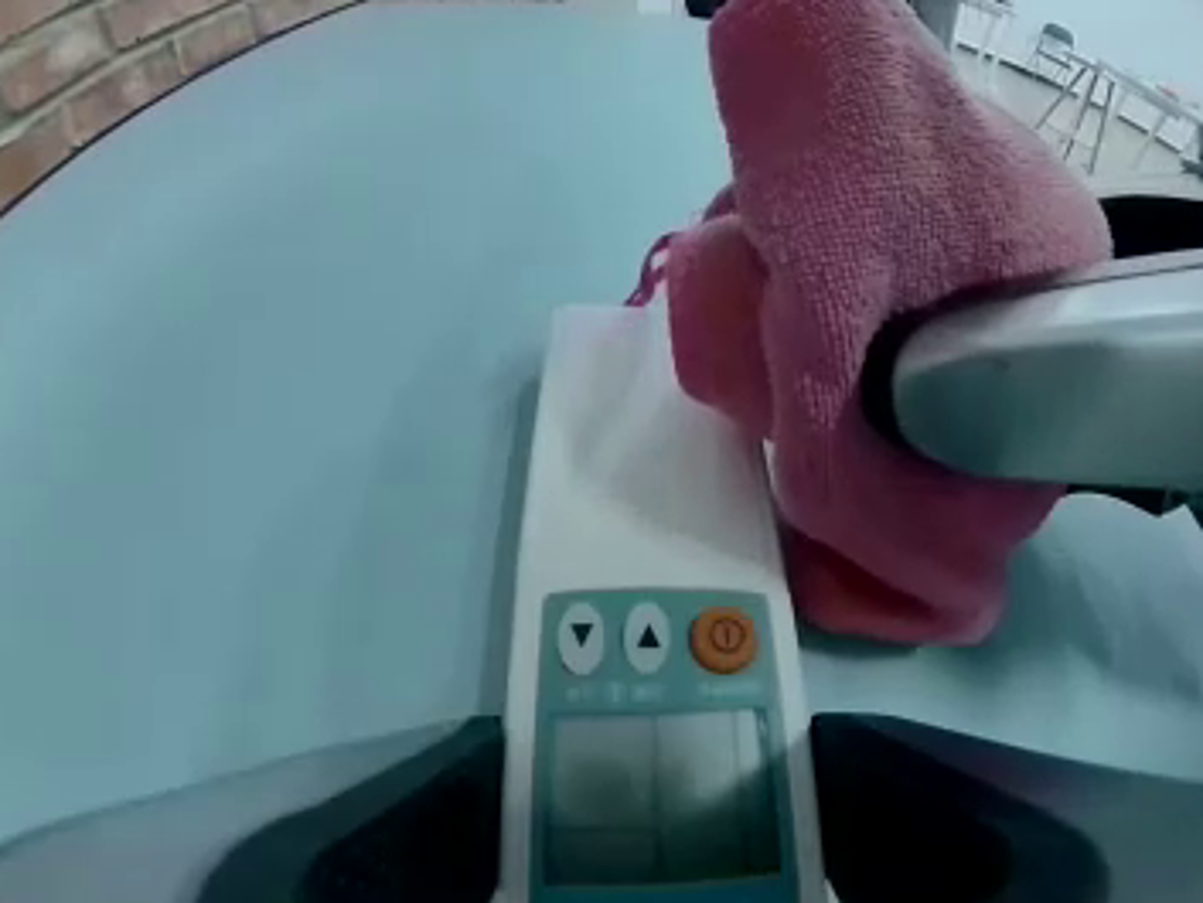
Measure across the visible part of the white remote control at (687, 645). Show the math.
Real size: about 5.9 cm
Edge pixels: (505, 658), (794, 638)
Apparent size = sqrt((794 - 505)^2 + (658 - 638)^2) = 290 px
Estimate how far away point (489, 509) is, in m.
0.13
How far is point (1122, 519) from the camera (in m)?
0.15
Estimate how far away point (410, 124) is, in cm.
24.9
